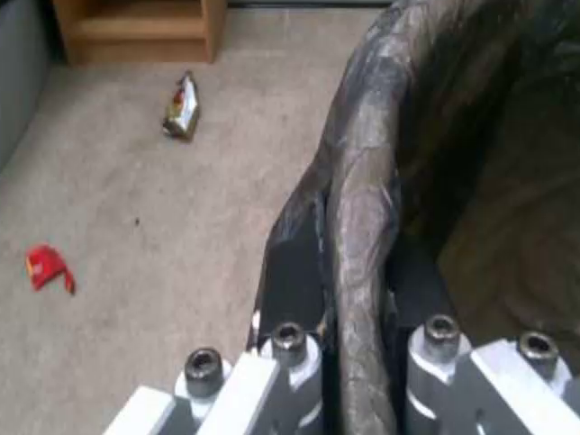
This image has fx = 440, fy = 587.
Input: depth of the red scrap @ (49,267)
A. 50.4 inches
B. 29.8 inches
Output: B.
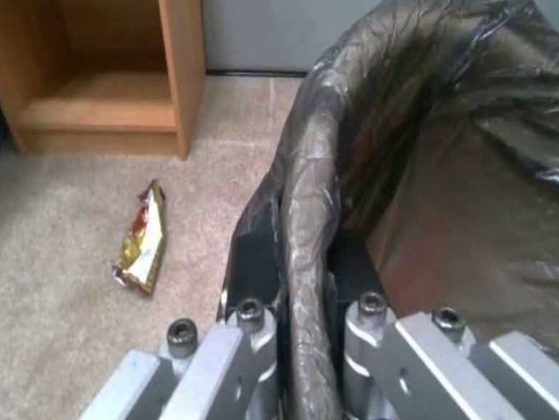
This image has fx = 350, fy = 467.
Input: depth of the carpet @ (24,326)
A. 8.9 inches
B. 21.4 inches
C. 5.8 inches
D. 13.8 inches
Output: B.
